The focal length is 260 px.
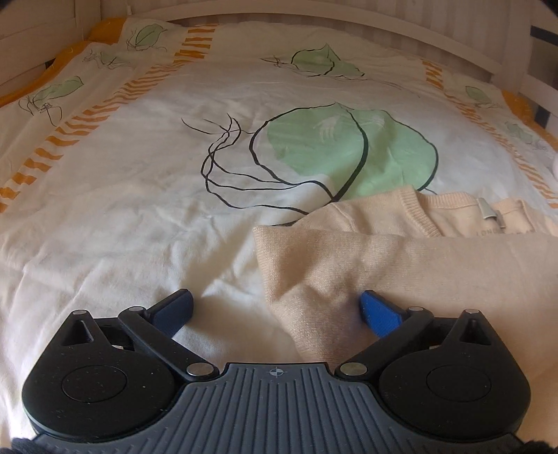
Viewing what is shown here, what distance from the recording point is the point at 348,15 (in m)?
0.677

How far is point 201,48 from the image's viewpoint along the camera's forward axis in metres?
0.641

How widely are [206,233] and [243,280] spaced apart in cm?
4.2

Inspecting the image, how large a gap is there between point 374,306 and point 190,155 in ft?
0.734

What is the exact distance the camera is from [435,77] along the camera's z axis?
0.692 m

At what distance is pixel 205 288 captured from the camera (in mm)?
140

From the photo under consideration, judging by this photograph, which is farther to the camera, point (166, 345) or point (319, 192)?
point (319, 192)

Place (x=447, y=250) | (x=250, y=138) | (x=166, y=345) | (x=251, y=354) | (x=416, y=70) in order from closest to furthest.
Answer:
(x=166, y=345), (x=251, y=354), (x=447, y=250), (x=250, y=138), (x=416, y=70)

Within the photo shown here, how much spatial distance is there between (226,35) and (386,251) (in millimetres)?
835

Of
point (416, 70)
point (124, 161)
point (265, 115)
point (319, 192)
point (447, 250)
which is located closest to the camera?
point (447, 250)

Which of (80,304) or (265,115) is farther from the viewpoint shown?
(265,115)

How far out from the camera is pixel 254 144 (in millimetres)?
279

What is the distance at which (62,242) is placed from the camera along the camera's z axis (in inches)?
6.03

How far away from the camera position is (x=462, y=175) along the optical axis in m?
0.243

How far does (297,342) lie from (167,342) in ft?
0.209

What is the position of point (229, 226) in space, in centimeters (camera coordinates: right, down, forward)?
(-3.1, -0.5, 17.1)

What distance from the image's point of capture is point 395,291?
0.442ft

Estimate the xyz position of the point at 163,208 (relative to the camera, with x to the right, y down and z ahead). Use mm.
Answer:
(-86, -19, 184)

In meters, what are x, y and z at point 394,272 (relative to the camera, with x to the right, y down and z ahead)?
(0.072, 0.023, 0.144)

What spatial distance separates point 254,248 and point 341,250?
0.053 meters

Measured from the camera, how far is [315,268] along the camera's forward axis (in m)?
0.140

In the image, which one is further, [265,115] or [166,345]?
[265,115]

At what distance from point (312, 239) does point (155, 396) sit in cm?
12.0
